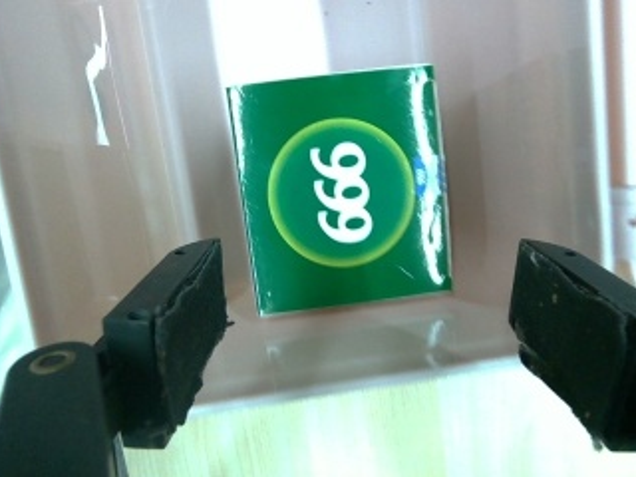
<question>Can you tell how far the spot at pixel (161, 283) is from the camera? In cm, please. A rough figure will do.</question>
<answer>around 8 cm</answer>
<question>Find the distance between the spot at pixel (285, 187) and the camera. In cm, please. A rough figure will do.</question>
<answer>around 16 cm</answer>
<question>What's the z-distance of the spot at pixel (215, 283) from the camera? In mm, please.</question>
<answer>around 91 mm</answer>
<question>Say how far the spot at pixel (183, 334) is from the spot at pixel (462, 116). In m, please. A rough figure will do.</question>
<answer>around 0.20 m</answer>
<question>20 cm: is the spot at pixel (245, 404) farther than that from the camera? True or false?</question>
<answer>false</answer>
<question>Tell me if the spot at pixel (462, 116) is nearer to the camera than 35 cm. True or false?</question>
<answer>true</answer>
